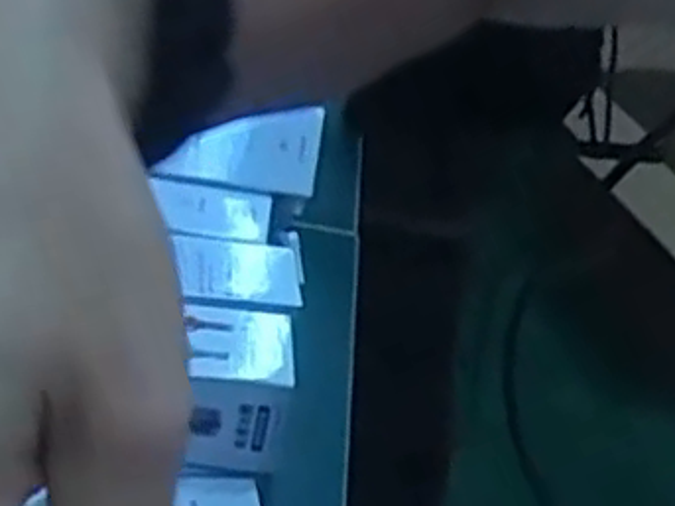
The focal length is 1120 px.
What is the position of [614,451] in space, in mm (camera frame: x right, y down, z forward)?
(465, 337, 1982)

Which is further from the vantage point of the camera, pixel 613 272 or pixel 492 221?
pixel 613 272

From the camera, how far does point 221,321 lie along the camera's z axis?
2.229 ft

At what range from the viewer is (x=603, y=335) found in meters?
1.90

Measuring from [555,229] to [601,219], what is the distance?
0.257 ft

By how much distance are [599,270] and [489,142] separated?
447 mm

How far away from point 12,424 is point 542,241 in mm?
1634

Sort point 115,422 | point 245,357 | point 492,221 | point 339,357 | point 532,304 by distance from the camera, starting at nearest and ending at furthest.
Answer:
point 115,422 < point 245,357 < point 339,357 < point 492,221 < point 532,304

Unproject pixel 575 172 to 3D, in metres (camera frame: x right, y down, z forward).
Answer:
(0.342, -0.117, 1.691)

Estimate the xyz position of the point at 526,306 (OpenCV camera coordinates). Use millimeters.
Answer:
(287, 82, 1784)

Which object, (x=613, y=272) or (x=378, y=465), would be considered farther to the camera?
(x=613, y=272)

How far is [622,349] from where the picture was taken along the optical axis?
76.03 inches

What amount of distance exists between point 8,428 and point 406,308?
1.41 metres

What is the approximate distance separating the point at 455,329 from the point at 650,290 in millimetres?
400

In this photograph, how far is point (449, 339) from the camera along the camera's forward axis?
65.80 inches

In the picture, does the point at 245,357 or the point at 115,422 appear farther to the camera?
the point at 245,357

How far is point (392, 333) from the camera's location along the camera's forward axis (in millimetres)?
1570

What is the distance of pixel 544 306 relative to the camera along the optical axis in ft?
5.99

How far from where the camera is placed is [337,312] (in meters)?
1.15

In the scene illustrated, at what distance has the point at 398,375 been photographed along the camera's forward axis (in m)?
1.62

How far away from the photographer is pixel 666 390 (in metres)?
2.00

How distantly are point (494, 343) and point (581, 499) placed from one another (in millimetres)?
377

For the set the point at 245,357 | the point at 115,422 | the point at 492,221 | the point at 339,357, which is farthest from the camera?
the point at 492,221
